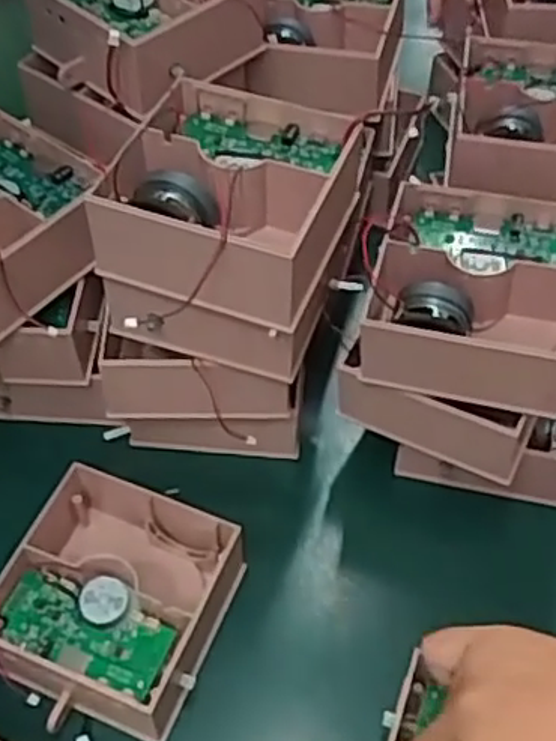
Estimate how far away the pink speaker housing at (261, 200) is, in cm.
44.3
